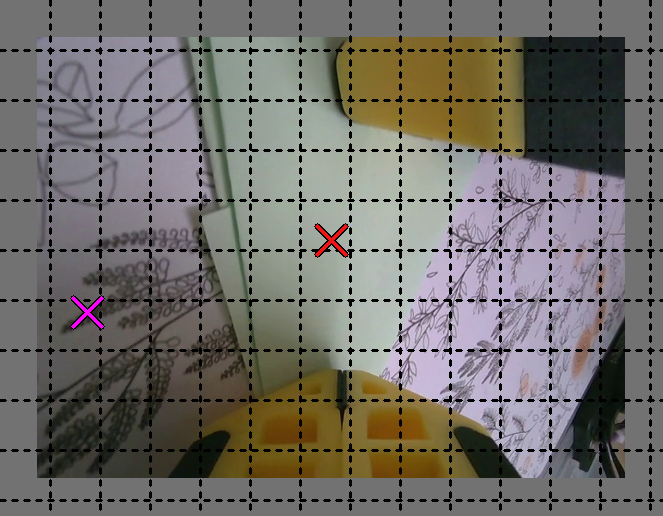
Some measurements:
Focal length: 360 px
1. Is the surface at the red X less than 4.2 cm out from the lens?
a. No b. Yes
a
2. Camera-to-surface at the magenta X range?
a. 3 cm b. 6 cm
b
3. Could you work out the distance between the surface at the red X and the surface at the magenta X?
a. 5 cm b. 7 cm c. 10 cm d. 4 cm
a
